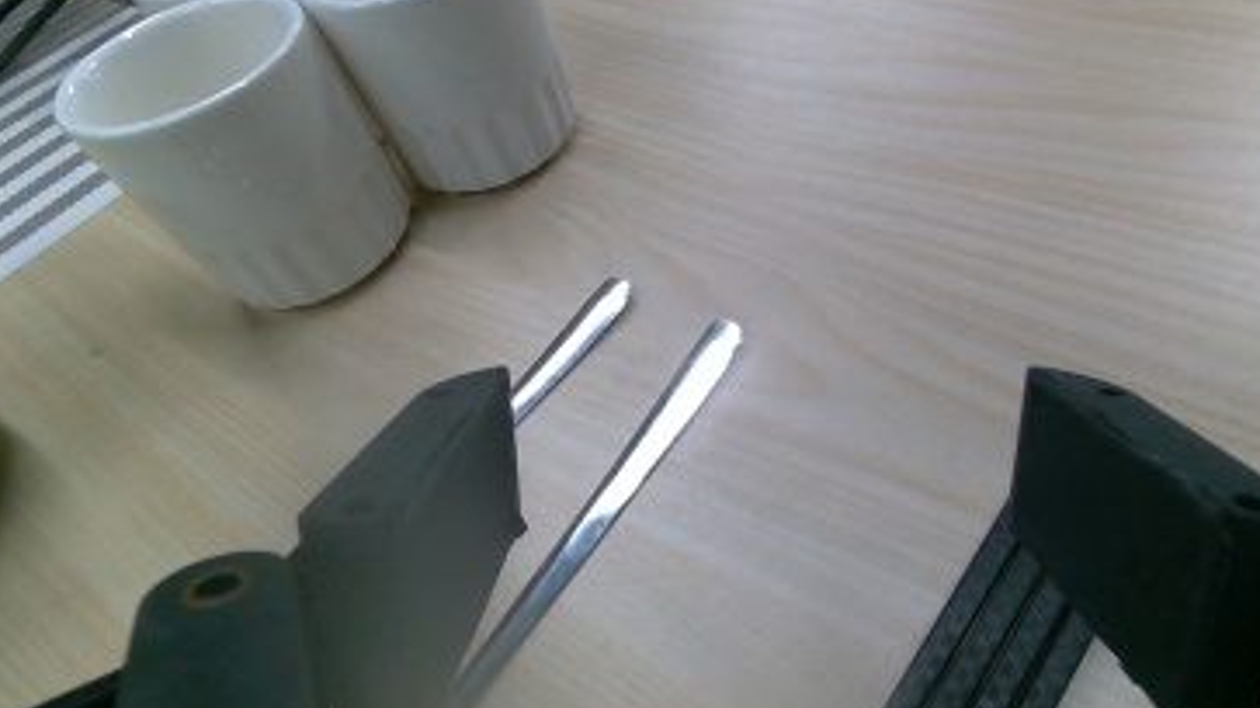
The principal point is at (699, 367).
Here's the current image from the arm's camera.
Give three numbers, x, y, z, in centimeters: the position of the white cup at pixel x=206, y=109 relative to the camera, with axes x right, y down, z forward. -> (-11.3, -5.9, 17.2)
What is the position of the black carbon strip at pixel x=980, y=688 expressed in the camera frame? Axes: x right, y down, z forward. Answer in centimeters. -> (5.0, 5.8, 13.4)
